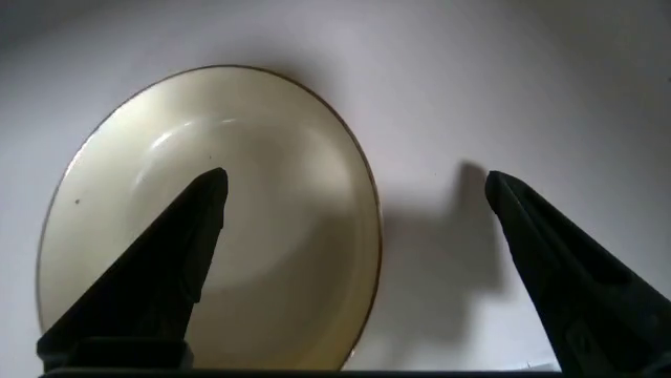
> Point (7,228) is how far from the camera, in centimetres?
19.5
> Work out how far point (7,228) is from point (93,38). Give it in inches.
4.9
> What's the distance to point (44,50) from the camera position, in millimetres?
219
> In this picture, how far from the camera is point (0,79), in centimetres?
22.2
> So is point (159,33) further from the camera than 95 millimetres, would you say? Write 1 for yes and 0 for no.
1
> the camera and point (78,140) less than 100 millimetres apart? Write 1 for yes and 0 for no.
0
